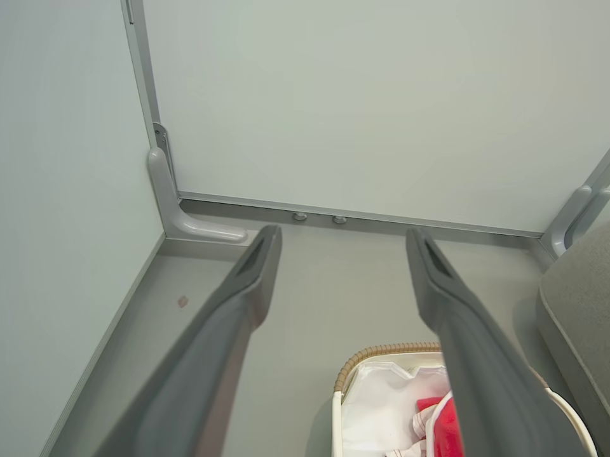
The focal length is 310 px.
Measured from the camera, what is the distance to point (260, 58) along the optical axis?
0.524 metres

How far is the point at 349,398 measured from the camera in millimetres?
394

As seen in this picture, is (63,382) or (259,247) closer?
(259,247)

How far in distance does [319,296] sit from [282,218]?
0.252 meters

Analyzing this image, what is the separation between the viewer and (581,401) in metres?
0.451

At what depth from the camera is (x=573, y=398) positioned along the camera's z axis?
18.98 inches

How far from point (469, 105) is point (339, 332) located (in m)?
0.501

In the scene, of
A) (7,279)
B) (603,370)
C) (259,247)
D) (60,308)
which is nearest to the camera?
(259,247)

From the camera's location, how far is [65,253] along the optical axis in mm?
353

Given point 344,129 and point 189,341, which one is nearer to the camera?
point 189,341

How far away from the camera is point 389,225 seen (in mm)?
835

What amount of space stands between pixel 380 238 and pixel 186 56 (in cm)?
57.1

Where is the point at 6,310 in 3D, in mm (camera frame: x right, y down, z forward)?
(-262, 72, 285)

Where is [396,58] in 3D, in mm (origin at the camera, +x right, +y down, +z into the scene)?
(158, -296, 512)

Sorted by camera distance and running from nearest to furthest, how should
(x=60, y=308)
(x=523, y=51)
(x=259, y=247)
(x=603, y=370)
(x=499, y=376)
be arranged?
(x=499, y=376)
(x=259, y=247)
(x=60, y=308)
(x=603, y=370)
(x=523, y=51)

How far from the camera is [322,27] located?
0.488m

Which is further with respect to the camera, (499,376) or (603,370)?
(603,370)

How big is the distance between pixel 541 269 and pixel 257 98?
81.1 centimetres

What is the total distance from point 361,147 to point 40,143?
49.8cm

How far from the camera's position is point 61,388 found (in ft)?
1.214

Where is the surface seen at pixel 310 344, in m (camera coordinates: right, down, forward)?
(0.011, 0.207, 0.559)

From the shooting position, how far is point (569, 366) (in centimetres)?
47.7

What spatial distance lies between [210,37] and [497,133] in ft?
1.867
